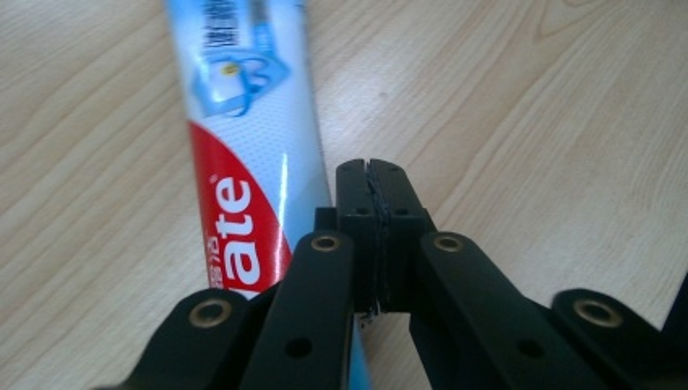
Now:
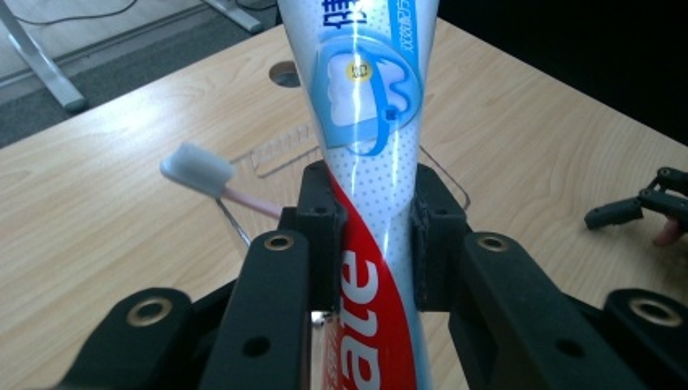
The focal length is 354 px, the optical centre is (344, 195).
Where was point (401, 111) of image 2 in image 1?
moved
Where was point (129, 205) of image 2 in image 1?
out of view
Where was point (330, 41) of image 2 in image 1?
moved
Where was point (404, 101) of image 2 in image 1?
moved
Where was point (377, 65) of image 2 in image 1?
moved
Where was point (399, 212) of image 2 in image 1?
moved
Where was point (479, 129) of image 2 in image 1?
out of view
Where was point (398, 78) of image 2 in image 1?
moved
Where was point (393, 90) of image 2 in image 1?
moved
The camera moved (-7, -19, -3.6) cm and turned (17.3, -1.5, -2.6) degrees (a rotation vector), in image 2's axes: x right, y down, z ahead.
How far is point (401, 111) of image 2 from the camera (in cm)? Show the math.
Match in image 1: it moved, so can't triangulate
Depth by eye ≈ 8.7 cm
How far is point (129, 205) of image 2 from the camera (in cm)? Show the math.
Match in image 1: out of view, so can't triangulate
Depth by eye ≈ 28.6 cm
